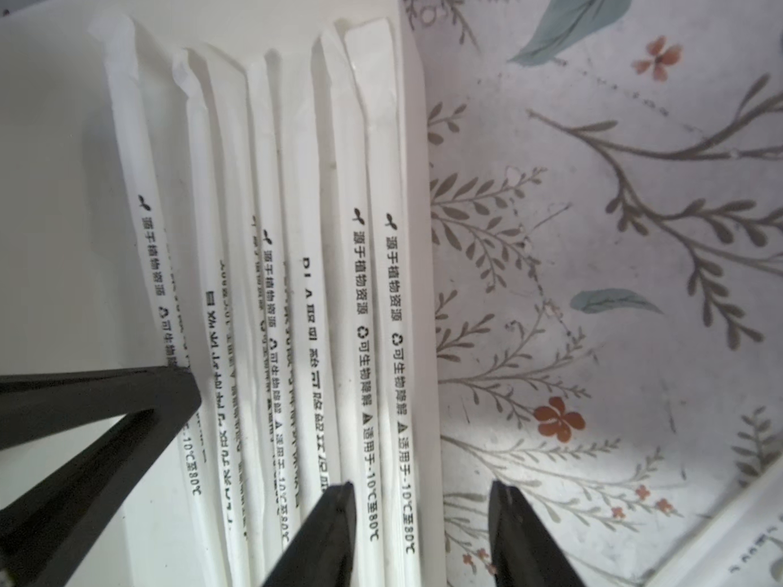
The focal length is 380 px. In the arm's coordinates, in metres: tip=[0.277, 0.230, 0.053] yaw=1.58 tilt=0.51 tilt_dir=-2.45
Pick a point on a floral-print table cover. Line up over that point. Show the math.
Floral-print table cover: at (698, 137)
Going straight down, the gripper lands at: (460, 439)
Gap right in the picture: about 0.066 m
Gap up in the picture: about 0.090 m
Picture right, in the arm's axes = (cos(yaw), sin(yaw)) = (cos(1.58), sin(1.58)) = (-0.009, 1.000)
Picture up, in the arm's axes = (-sin(yaw), cos(yaw)) = (-1.000, -0.009)
Move = gap right * picture right + gap up * picture up = 0.066 * (-0.009, 1.000) + 0.090 * (-1.000, -0.009) = (-0.091, 0.065) m
Target = tip + move = (0.277, 0.230) + (-0.091, 0.065) = (0.186, 0.295) m
Distance to move = sqrt((-0.091)^2 + 0.065^2) = 0.112 m
Lined up already (within 0.02 m)? 0.112 >= 0.02, so no
